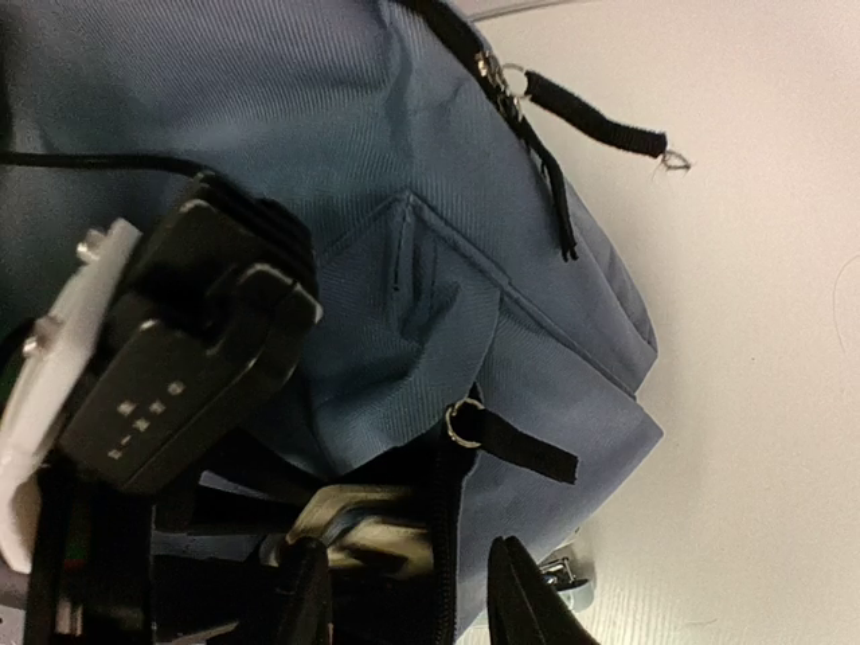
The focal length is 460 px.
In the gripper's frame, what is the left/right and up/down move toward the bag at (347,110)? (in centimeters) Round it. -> 2 centimetres left and 9 centimetres up
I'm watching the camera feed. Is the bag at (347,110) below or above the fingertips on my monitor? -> above
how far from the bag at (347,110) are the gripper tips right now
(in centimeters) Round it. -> ~11 centimetres
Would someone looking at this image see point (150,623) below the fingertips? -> yes
